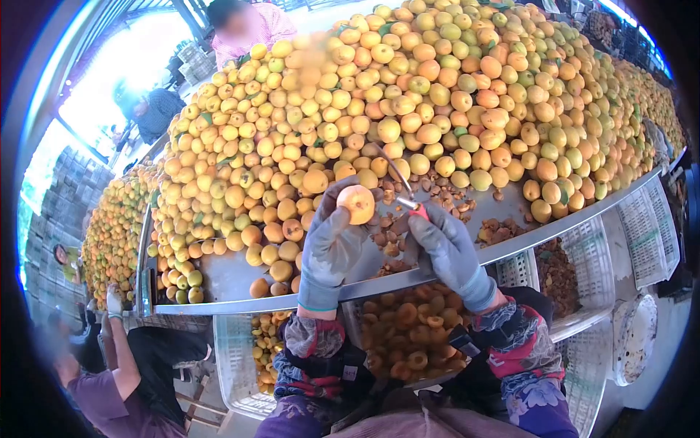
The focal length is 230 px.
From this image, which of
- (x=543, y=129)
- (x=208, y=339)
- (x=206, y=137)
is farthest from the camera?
(x=208, y=339)

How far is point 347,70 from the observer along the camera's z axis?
1.349 feet

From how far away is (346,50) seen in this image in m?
0.373

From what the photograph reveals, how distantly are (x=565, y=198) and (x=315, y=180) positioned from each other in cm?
52.5

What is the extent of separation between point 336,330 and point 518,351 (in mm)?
258

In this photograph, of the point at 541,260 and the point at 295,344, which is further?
the point at 541,260

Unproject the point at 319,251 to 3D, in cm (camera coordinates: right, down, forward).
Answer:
(-4.7, 3.6, 25.5)

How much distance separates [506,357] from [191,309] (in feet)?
2.108

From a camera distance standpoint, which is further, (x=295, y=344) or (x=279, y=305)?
(x=279, y=305)

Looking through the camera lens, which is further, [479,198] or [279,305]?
[479,198]

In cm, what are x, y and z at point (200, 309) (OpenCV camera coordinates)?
(-37.7, 20.9, 40.1)

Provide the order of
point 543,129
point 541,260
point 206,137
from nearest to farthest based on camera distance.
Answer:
point 543,129 < point 206,137 < point 541,260

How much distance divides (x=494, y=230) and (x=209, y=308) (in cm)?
62.2

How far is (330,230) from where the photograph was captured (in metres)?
0.253

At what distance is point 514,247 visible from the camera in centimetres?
31.8

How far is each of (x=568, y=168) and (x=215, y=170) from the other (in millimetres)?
830

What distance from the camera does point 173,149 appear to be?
454 mm

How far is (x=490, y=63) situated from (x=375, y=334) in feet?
2.236

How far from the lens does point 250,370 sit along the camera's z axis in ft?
2.096

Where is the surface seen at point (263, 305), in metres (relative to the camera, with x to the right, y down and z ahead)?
(-0.181, 0.157, 0.369)

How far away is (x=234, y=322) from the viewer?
671 mm

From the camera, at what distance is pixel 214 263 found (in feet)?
1.654

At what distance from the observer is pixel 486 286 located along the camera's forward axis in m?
0.227
